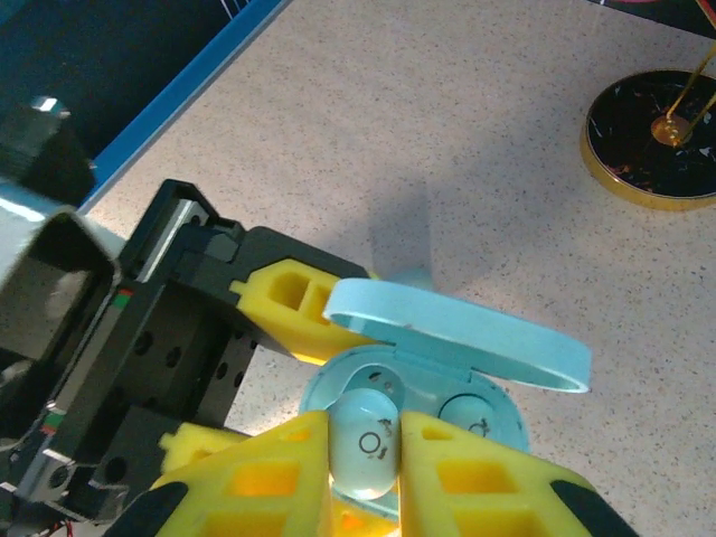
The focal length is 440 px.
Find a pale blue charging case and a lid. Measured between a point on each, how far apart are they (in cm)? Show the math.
Pale blue charging case: pixel (506, 346), depth ≈ 8.2 cm
Lid: pixel (463, 335), depth ≈ 8.2 cm
Offset in the image plane ≈ 0.8 cm
Depth offset = 8.2 - 8.2 = 0.0 cm
Straight-line distance = √(offset in the image plane² + depth offset²) = √(0.8² + 0.0²) = 0.8 cm
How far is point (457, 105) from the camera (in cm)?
50.4
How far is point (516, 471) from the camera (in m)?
0.065
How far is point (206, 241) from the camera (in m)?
0.126
